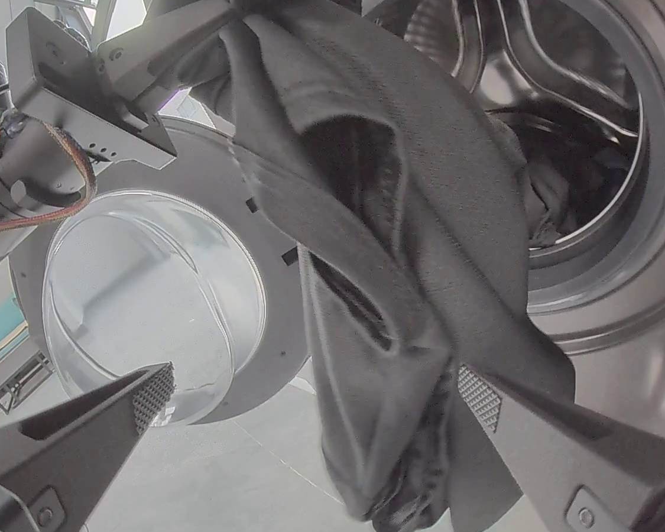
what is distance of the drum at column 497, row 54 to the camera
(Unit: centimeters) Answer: Approximately 34.7 cm
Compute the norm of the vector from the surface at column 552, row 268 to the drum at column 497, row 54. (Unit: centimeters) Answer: Approximately 31.2 cm
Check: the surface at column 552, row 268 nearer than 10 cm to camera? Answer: No
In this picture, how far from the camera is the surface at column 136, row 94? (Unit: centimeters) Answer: Approximately 10.7 cm
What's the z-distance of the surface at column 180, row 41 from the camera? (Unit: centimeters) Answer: Approximately 9.7 cm
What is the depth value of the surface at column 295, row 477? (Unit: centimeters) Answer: Approximately 57.6 cm
